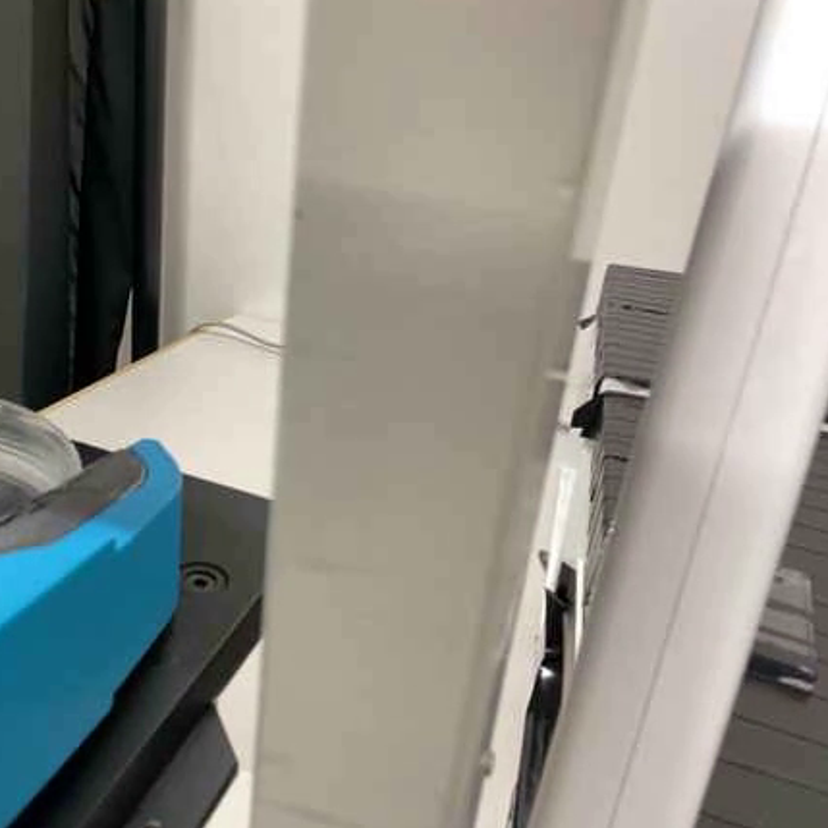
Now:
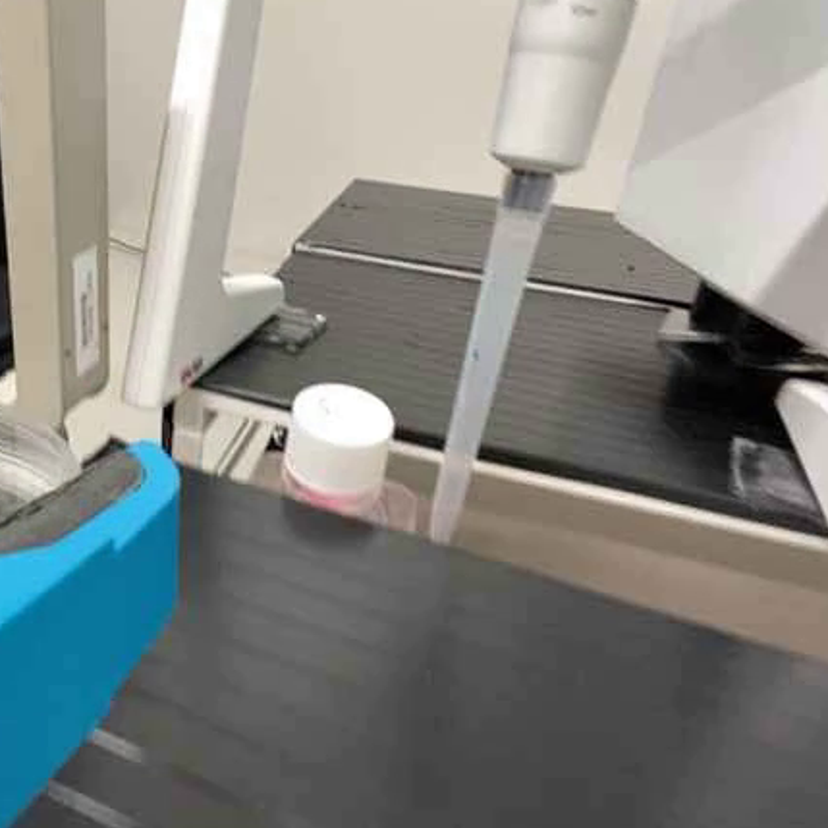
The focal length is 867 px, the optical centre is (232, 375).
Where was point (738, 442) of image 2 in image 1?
out of view
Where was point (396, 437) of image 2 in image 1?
out of view
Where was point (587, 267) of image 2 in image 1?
out of view
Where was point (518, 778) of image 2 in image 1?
out of view
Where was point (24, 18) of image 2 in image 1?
out of view
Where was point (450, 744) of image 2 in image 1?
out of view
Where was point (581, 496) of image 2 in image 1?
out of view
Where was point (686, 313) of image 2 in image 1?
out of view
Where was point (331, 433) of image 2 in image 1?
out of view
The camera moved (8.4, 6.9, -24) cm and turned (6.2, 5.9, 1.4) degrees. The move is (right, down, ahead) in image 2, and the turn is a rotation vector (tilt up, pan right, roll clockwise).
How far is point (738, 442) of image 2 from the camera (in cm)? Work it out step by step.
In image 1: out of view, so can't triangulate
Estimated depth: about 38.0 cm
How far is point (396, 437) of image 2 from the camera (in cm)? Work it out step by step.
In image 1: out of view, so can't triangulate
Estimated depth: about 37.5 cm
